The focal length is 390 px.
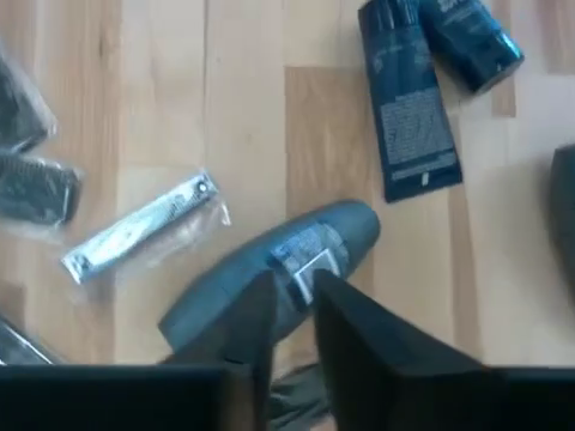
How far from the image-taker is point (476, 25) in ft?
0.668

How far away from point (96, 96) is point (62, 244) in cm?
7.8

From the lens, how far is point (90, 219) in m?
0.190

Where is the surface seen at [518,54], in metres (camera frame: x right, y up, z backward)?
(0.114, 0.080, -0.200)

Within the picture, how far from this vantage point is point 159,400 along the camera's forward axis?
3.4 cm

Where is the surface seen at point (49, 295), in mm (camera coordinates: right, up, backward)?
(-118, -40, -184)

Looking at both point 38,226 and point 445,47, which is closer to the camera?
point 38,226

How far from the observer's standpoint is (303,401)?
0.196 m

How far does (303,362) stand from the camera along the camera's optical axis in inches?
7.86

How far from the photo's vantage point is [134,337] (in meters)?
0.189

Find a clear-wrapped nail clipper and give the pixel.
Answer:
(147, 228)

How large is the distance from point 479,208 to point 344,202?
8.1 centimetres

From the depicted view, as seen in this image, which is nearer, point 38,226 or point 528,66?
point 38,226

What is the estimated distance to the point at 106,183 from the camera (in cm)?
19.3

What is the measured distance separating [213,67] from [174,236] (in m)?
0.093

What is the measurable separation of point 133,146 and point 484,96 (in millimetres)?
197

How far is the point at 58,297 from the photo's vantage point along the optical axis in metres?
0.185

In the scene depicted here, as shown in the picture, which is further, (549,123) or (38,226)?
(549,123)
